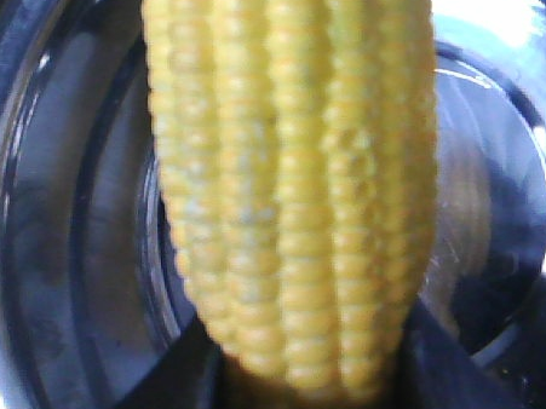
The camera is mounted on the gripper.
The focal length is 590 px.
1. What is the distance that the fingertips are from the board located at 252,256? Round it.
Can't see any board
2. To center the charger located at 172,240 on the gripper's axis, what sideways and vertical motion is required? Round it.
No charger in this image
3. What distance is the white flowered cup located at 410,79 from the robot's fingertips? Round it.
White flowered cup not found
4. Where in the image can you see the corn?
289,128
